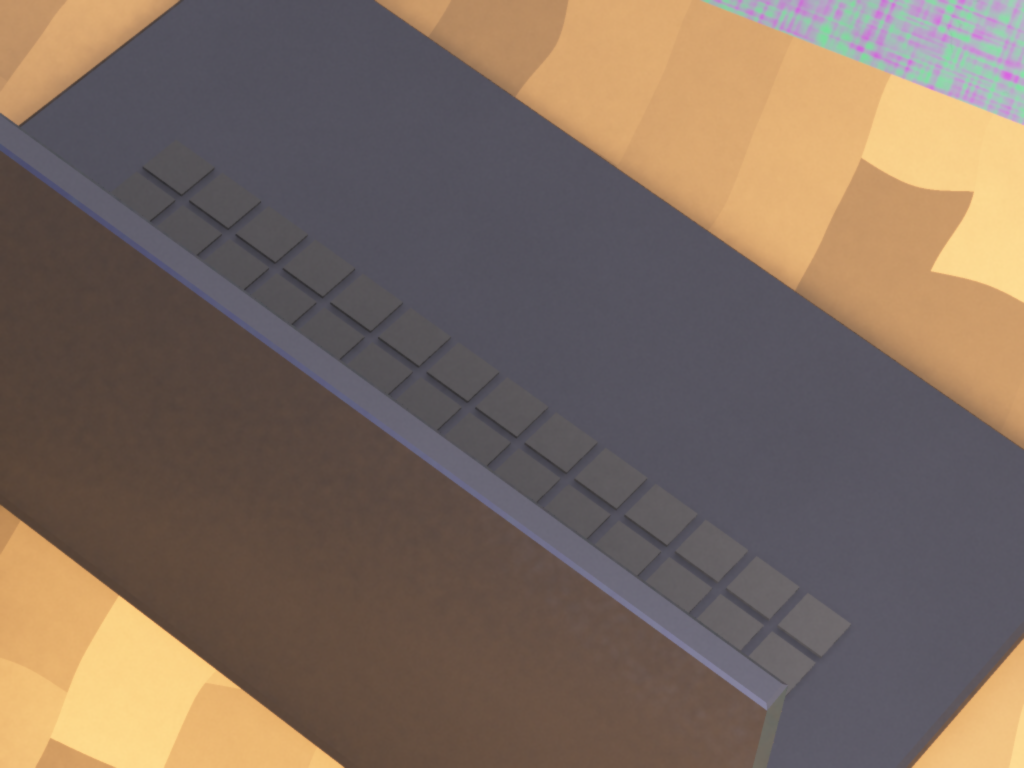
From this vantage point, how far off is the laptop near <511, 361>? -> 45.5 inches
Tell me how far into the scene the surface at <282, 39> sits, measured from the camera. -> 48.1 inches
Guess how far the surface at <545, 483> is from the lens. -> 44.5 inches
